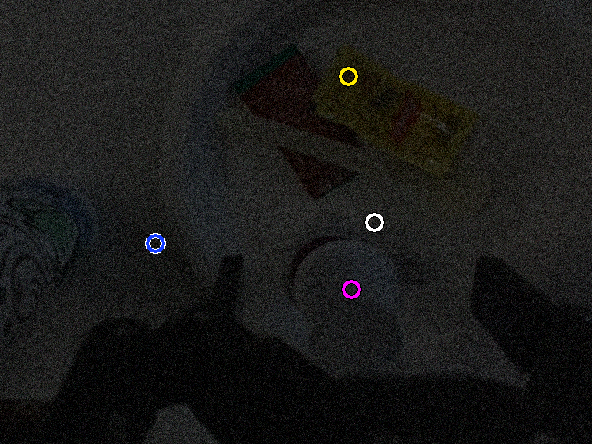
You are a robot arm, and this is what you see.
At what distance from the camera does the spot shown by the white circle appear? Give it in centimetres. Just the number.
25.8

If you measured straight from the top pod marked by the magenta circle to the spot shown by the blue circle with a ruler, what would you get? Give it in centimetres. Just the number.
14.2

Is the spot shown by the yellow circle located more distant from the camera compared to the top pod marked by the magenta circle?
Yes

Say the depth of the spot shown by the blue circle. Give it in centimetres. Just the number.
26.8

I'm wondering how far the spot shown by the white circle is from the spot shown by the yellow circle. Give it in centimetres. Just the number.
8.1

